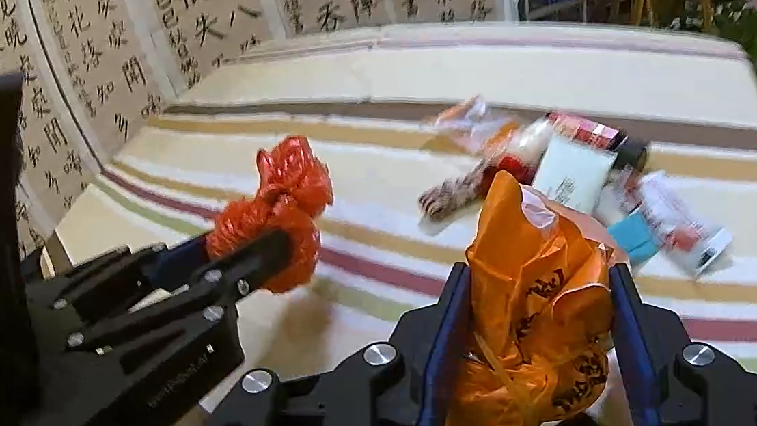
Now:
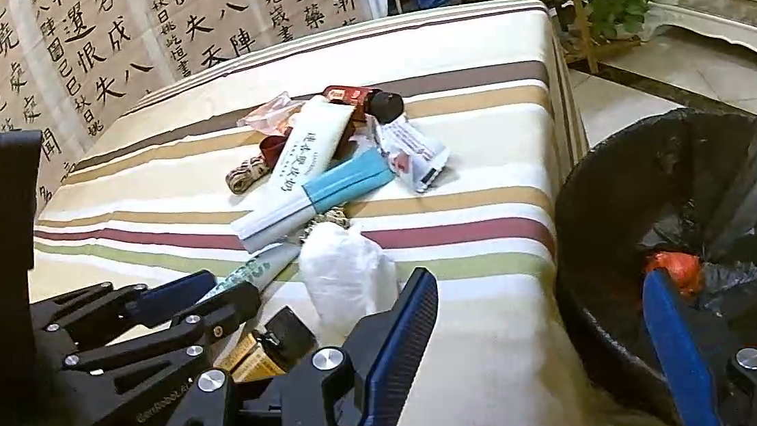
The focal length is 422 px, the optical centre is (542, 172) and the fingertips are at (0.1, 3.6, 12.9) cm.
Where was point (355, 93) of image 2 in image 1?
[594, 130]
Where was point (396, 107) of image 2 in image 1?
[643, 159]
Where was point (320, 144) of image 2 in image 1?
[581, 197]
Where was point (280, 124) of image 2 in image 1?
[490, 142]
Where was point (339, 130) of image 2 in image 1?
[599, 182]
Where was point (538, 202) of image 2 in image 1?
out of view
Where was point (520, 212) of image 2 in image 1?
out of view
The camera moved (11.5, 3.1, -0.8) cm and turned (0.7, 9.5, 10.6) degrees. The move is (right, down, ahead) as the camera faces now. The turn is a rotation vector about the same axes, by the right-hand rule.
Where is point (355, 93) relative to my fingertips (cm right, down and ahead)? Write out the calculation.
Match in image 1: (594, 130)
Lens distortion: too large to triangulate
Estimated depth ≈ 26.8 cm
Right of the camera ≈ -12.9 cm
Down from the camera ≈ -5.5 cm
Offset = (right, down, depth) − fingertips = (-12.9, -5.5, 26.8) − (0.1, 3.6, 12.9) = (-13.0, -9.1, 13.9) cm
Between the fingers? no
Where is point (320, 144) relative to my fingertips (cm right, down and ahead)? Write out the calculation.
Match in image 1: (581, 197)
Lens distortion: too large to triangulate
Estimated depth ≈ 21.8 cm
Right of the camera ≈ -12.7 cm
Down from the camera ≈ -1.6 cm
Offset = (right, down, depth) − fingertips = (-12.7, -1.6, 21.8) − (0.1, 3.6, 12.9) = (-12.8, -5.2, 8.9) cm
Between the fingers? no
